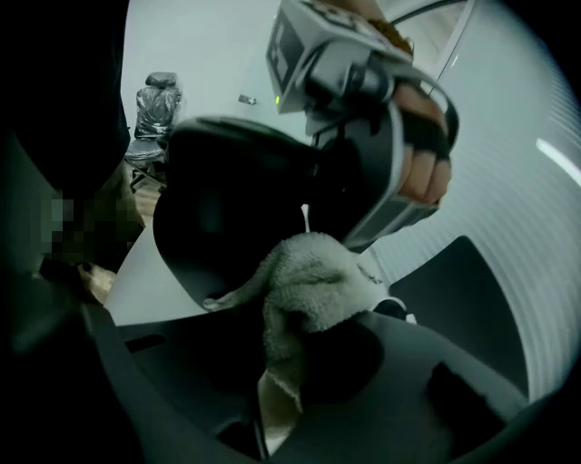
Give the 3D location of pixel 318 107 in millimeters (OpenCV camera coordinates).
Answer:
(19, -96, 83)

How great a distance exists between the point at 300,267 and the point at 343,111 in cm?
10.5

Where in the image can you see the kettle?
[227, 208]

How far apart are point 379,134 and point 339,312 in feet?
0.305

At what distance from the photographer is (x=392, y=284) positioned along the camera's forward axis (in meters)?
0.311

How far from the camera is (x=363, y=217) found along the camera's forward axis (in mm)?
73

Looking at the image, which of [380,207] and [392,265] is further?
[392,265]

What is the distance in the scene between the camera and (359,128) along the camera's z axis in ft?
0.209

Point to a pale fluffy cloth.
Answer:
(310, 281)

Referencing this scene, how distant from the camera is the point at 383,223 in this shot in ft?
0.247

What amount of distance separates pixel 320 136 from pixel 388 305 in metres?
0.247

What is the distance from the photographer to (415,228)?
1.007 ft

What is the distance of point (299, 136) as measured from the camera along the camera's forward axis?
49.32 inches

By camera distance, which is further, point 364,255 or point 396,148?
point 364,255

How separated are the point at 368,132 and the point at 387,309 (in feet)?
0.766

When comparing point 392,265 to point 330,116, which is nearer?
point 330,116

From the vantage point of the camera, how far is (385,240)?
0.395 m

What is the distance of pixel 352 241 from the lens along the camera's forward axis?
91 millimetres

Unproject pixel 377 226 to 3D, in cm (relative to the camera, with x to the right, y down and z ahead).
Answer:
(5.2, -0.3, 7.7)
